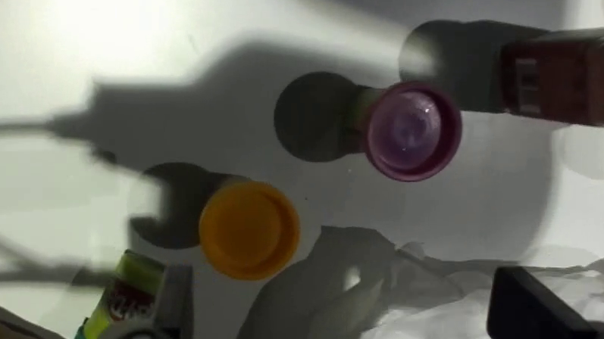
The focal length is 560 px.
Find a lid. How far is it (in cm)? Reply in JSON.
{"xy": [248, 219], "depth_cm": 27.7}
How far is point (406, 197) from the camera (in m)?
0.345
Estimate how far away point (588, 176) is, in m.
0.360
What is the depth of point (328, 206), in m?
0.339
